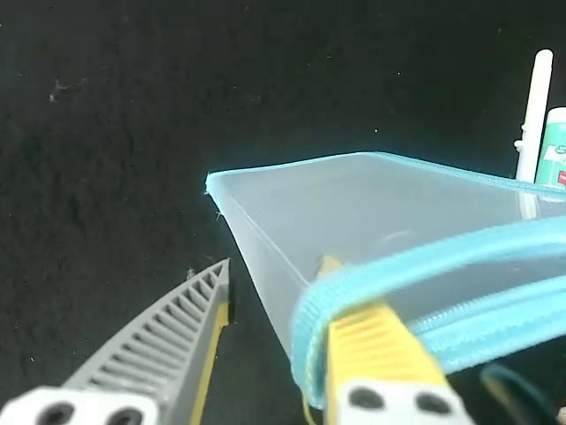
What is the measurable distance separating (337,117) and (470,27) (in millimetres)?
128

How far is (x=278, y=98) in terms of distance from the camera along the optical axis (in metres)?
0.327

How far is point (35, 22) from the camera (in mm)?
352

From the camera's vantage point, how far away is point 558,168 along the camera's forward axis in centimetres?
29.6

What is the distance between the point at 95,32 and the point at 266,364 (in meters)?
0.310

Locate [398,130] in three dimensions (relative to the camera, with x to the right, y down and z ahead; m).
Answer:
(0.099, -0.061, 0.318)

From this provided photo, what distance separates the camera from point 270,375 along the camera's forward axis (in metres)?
0.310

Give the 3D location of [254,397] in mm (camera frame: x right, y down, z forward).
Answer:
(-15, 146, 310)

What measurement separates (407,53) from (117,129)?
24.4 cm

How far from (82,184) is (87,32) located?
0.433 feet

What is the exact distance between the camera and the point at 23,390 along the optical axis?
0.319m

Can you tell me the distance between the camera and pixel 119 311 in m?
0.318

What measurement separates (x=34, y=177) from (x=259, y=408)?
0.857ft

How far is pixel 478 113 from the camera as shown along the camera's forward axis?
31.5 centimetres

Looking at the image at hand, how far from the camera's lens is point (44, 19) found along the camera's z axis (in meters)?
0.351

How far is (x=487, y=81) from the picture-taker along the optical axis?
1.040 ft

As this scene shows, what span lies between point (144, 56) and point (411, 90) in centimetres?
22.2

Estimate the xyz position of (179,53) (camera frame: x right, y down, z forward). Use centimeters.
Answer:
(-7.9, -12.9, 33.8)
